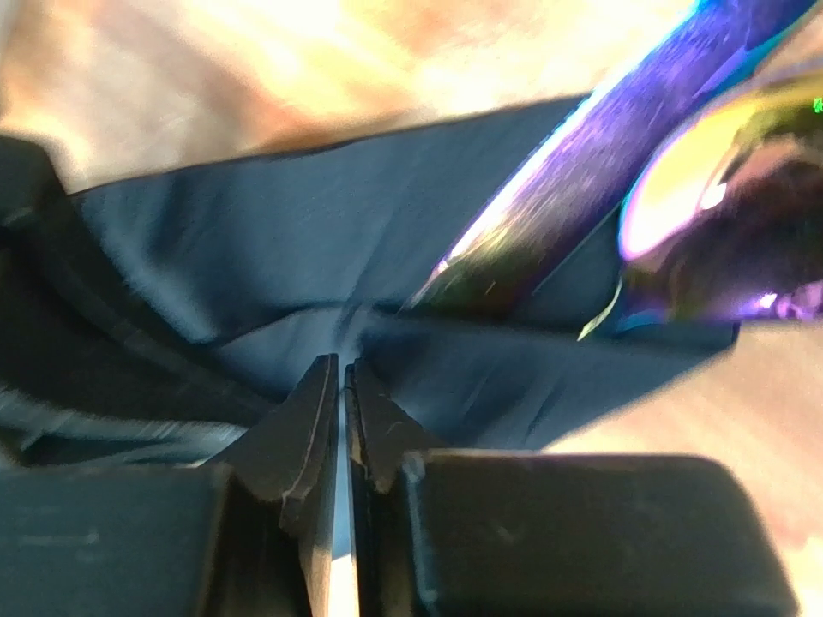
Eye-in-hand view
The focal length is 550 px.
Operator: Exercise: find the lateral displacement from the fingertips to the slim handle at (x=573, y=173). Use millimetres.
Robot: right by 44mm
Operator: Exercise: find the lateral displacement from the fingertips to the rainbow spoon bowl at (x=760, y=212). Use millimetres.
Robot: right by 67mm
Operator: Exercise: find the lateral displacement from the fingertips to the napkin at (x=315, y=244). Use millimetres.
Robot: left by 6mm
